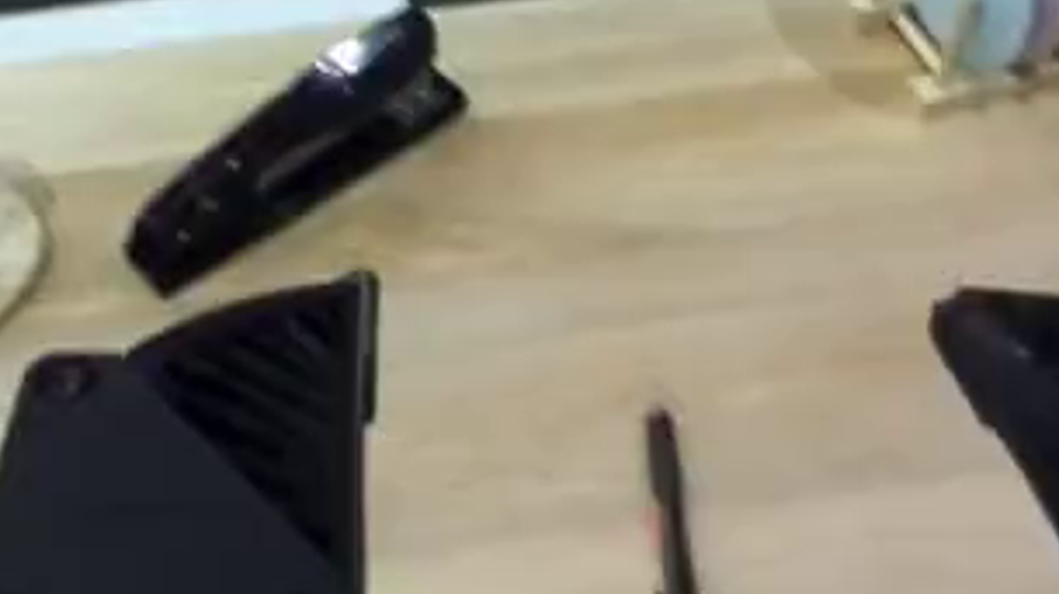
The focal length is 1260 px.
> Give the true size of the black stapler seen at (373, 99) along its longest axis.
17.2 cm
